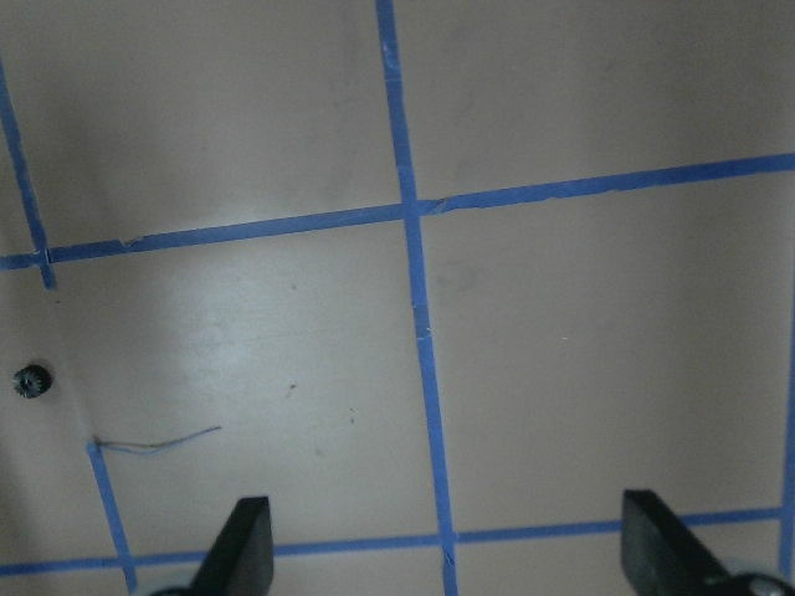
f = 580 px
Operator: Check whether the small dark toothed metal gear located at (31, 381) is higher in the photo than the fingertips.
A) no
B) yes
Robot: B) yes
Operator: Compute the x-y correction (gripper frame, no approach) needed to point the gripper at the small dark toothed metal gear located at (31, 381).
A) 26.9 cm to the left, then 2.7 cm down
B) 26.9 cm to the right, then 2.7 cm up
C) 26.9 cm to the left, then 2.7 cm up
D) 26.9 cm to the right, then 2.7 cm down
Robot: A) 26.9 cm to the left, then 2.7 cm down
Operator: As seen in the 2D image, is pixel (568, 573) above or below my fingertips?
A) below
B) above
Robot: A) below
